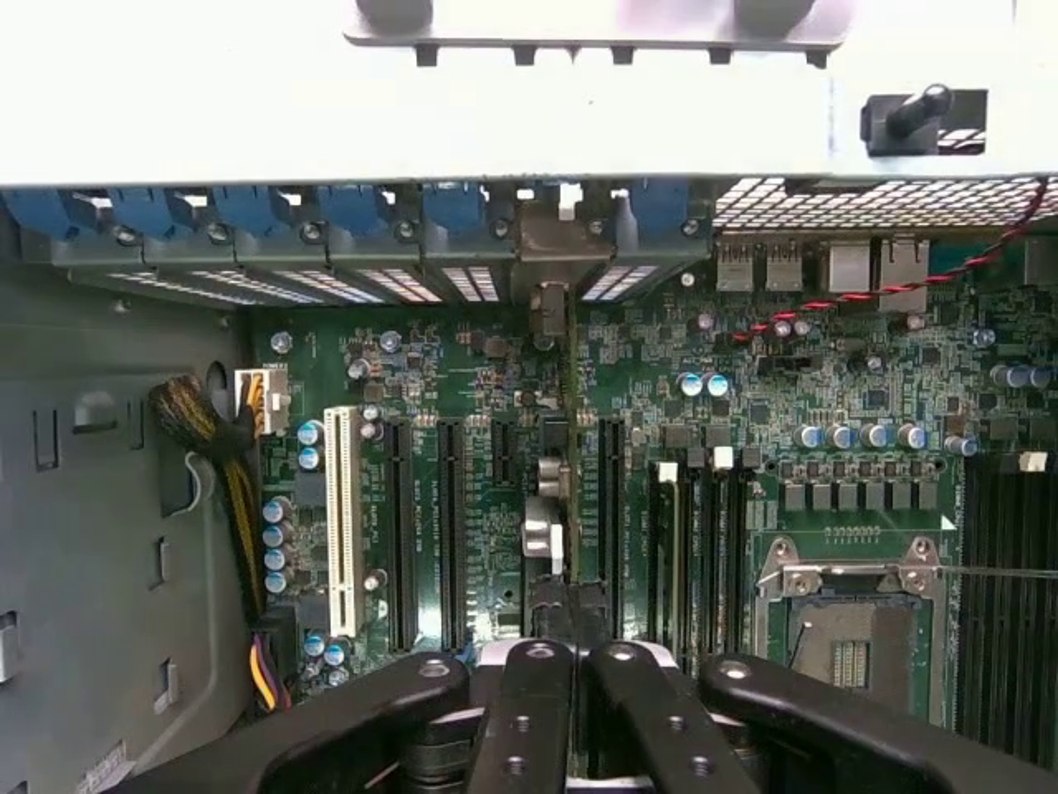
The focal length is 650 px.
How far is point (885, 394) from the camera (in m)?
0.252
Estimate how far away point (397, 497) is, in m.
0.248
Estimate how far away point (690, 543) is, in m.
0.251
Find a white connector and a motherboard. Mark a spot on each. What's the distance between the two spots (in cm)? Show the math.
White connector: pixel (273, 379), depth ~ 23.5 cm
Motherboard: pixel (733, 488), depth ~ 24.8 cm
Gap in the image plane ~ 17.5 cm
Depth gap = 24.8 - 23.5 = 1.3 cm
Distance = sqrt(gap in the image plane**2 + depth gap**2) = sqrt(17.5**2 + 1.3**2) = 17.5 cm
